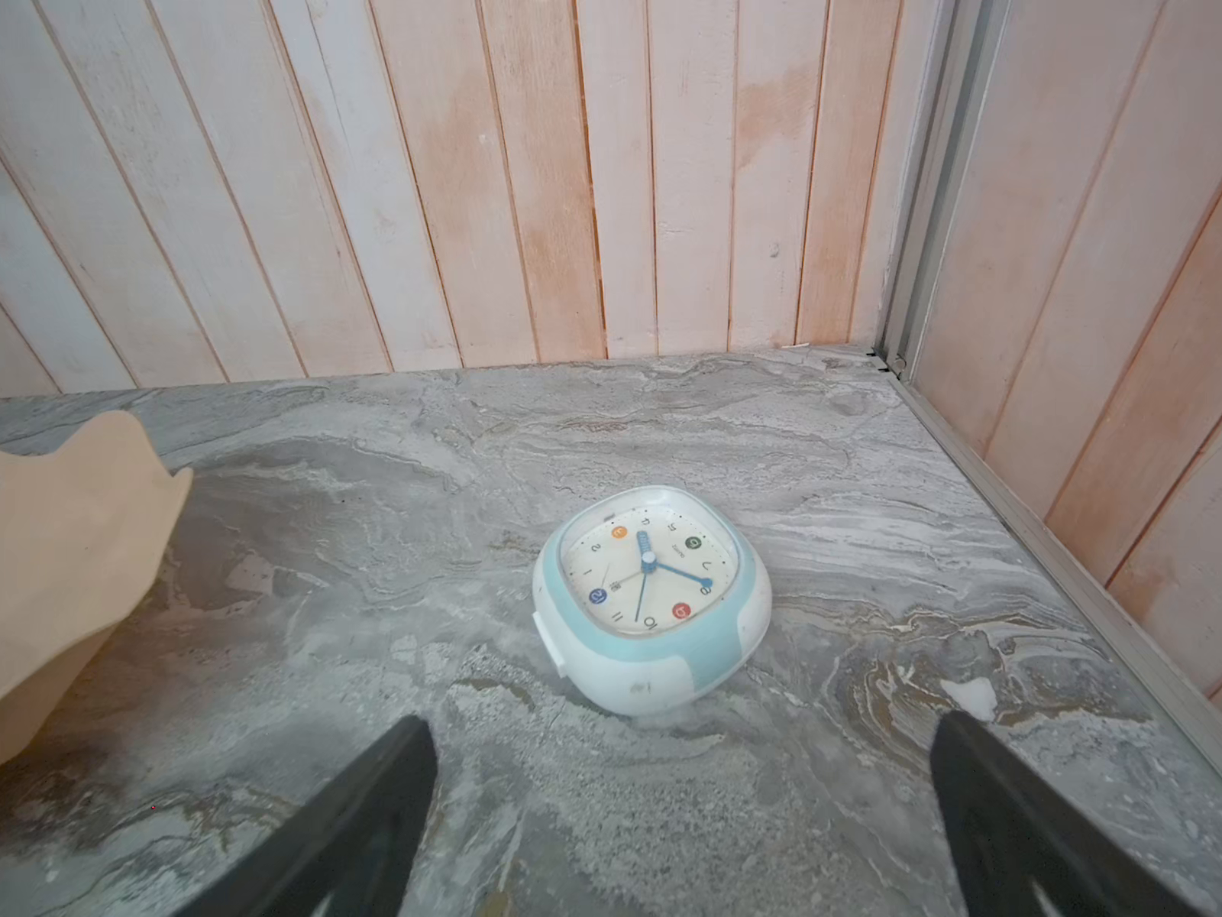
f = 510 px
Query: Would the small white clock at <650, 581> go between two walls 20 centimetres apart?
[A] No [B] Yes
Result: [B]
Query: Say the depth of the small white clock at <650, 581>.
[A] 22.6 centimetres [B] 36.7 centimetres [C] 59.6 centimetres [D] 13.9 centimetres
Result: [A]
